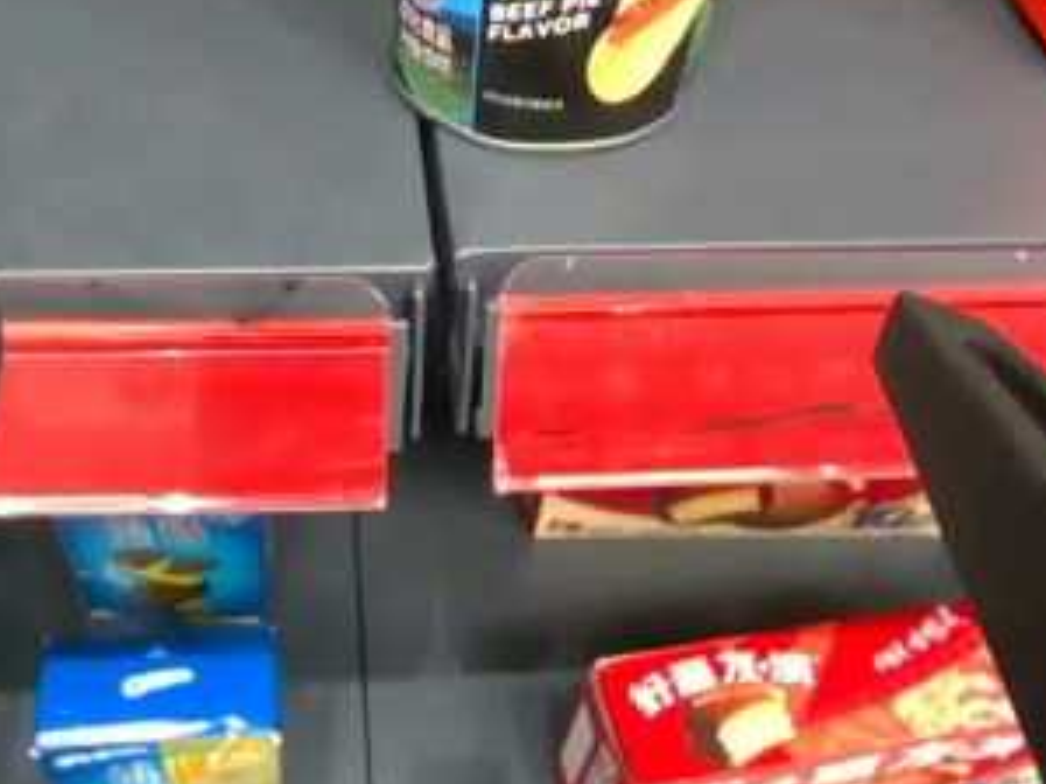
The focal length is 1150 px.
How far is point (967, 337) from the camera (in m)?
0.11
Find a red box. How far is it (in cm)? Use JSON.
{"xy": [746, 740], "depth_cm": 45.3}
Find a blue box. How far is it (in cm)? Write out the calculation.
Pixel: (155, 705)
Edges: (32, 740), (277, 733)
Span in pixels = √((277 - 32)² + (740 - 733)²) = 245 px
True span ≈ 9.2 cm
Distance = focal length · true span / span in pixels = 1150 · 9.2 / 245 = 43.2 cm
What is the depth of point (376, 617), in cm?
58.7
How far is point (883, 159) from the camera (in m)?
0.23
